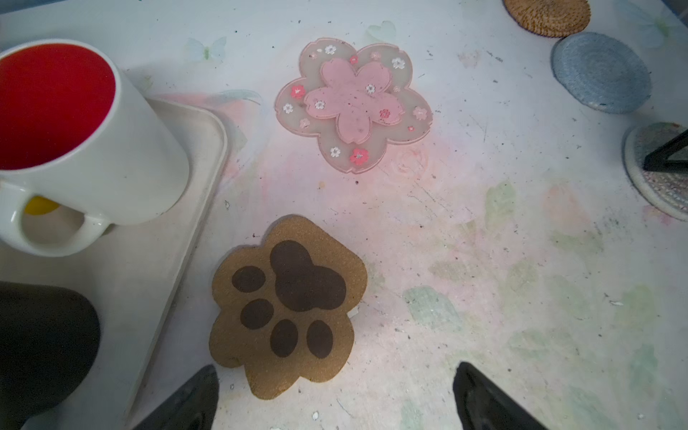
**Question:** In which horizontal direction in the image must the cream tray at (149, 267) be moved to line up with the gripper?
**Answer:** right

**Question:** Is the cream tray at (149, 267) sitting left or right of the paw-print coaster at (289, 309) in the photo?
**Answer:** left

